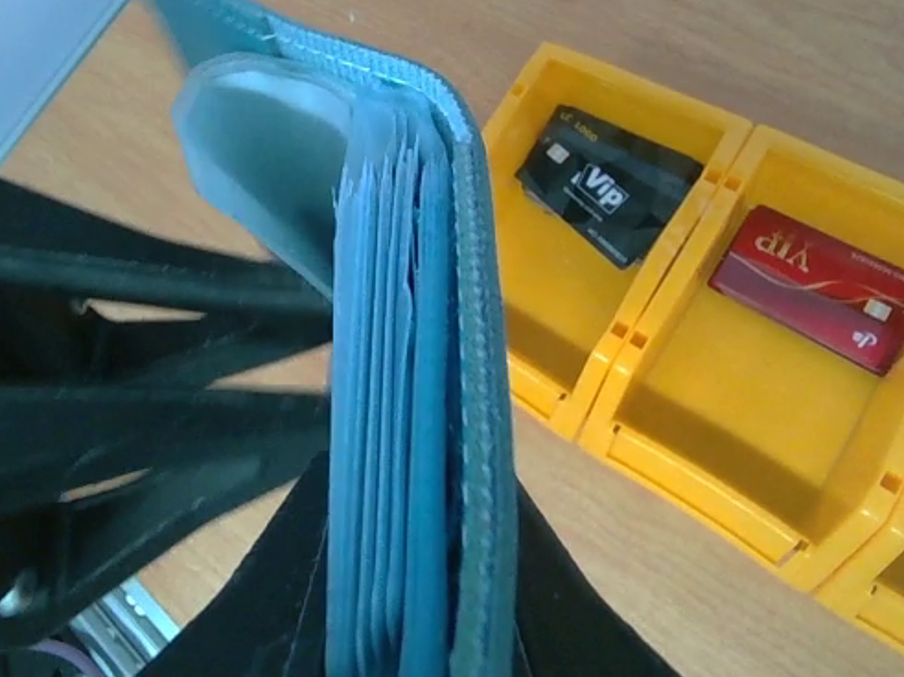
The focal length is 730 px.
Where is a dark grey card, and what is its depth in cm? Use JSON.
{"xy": [614, 186], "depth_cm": 40.3}
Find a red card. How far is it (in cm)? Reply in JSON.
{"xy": [822, 282], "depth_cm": 37.5}
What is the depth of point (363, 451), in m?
0.067
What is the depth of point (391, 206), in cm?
7.7
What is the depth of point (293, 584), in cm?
6.0
